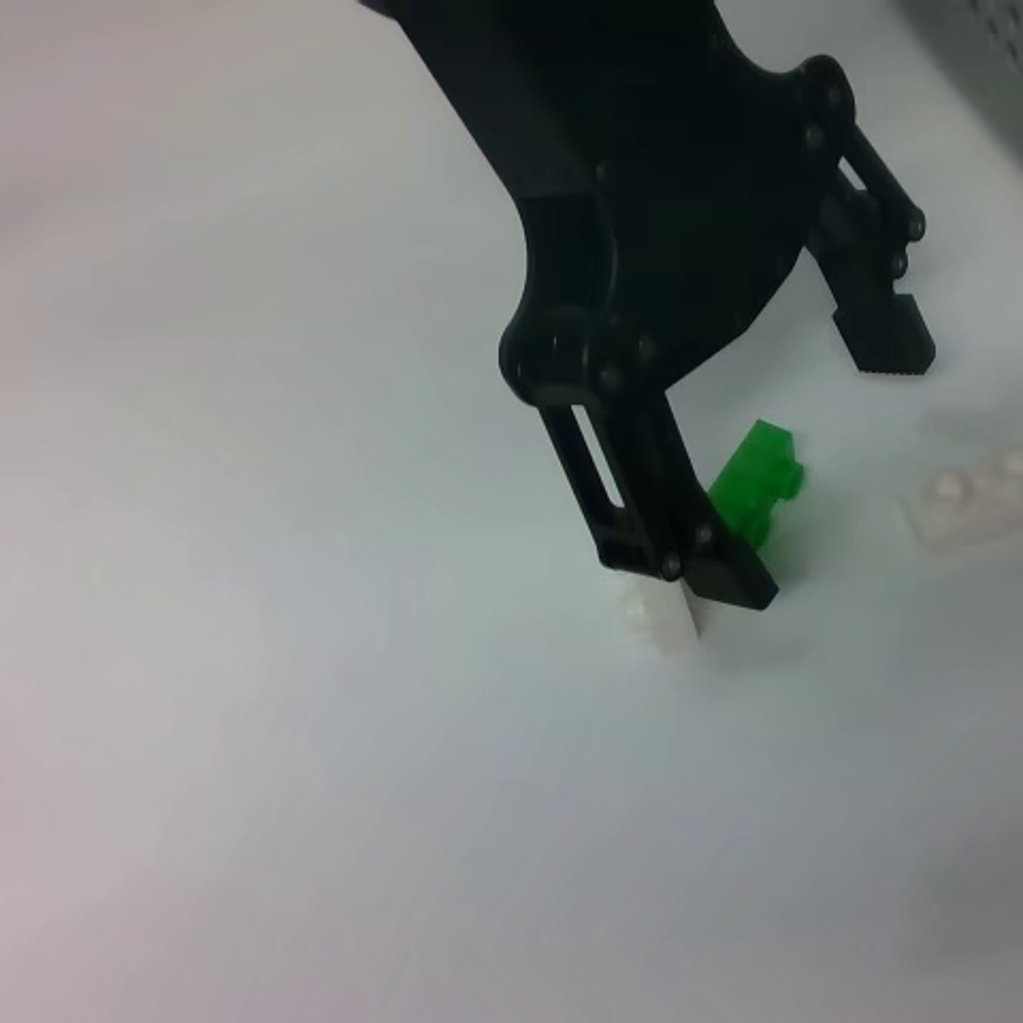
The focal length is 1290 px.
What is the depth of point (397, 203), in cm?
39.6
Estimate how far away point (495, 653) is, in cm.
30.2
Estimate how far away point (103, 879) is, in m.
0.293
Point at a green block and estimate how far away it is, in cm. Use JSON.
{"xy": [764, 474], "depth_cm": 29.5}
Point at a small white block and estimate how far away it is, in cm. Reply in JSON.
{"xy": [1009, 491], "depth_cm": 28.6}
